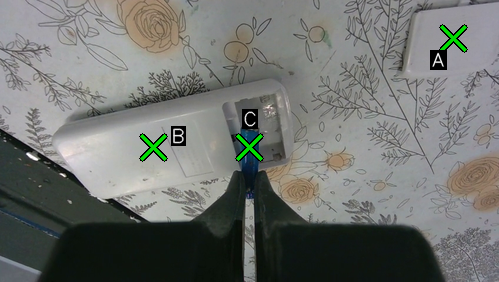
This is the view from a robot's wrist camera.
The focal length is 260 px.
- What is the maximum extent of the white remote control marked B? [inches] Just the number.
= 5.2
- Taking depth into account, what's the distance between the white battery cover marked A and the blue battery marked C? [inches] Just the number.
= 4.7
